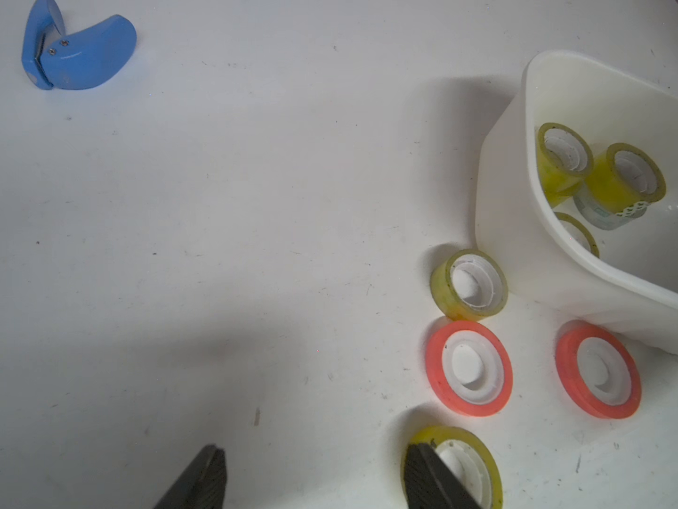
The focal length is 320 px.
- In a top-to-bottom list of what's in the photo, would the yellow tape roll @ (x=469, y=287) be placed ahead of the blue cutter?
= no
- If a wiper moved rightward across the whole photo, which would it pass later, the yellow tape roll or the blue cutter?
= the yellow tape roll
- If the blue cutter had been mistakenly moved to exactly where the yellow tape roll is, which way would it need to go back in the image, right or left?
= left
